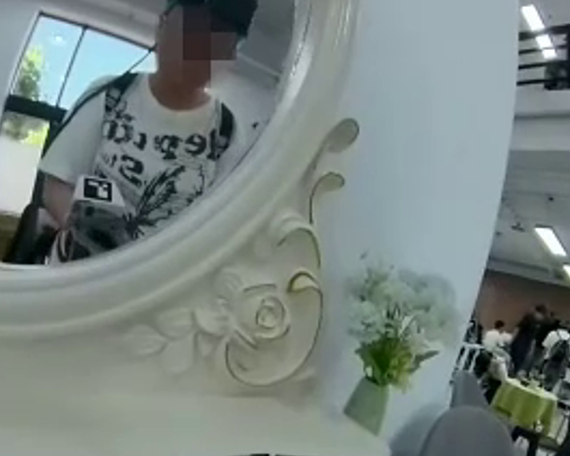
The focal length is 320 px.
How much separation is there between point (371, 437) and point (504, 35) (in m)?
0.988

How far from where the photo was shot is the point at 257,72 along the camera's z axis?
0.335 m

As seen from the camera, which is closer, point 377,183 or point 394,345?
point 394,345

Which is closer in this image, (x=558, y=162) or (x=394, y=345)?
(x=394, y=345)

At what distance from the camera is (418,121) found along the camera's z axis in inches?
19.49

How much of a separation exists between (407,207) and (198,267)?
349 mm

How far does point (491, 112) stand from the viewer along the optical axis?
2.259 feet

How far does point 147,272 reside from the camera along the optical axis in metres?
0.249

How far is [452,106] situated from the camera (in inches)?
22.20

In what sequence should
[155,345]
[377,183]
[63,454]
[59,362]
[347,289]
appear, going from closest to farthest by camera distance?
1. [63,454]
2. [59,362]
3. [155,345]
4. [347,289]
5. [377,183]

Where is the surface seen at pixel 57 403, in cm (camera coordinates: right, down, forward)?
(-19.0, 13.7, 20.7)

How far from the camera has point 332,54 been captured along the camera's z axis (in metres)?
0.337

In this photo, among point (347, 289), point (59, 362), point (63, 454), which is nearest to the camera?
point (63, 454)

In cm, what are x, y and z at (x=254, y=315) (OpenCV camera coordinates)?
(-2.9, 8.3, 30.2)

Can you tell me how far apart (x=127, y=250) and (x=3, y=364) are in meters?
0.140

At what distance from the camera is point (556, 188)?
111.73 inches

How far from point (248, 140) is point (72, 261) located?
19.1 centimetres

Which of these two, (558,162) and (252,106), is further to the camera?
(558,162)

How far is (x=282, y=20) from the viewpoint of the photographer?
0.347 metres

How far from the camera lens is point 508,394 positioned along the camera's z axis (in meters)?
2.739

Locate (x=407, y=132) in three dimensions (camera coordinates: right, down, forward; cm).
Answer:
(18.1, -14.7, 47.8)

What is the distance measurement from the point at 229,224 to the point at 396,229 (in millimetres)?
291

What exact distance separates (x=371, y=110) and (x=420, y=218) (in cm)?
20.0
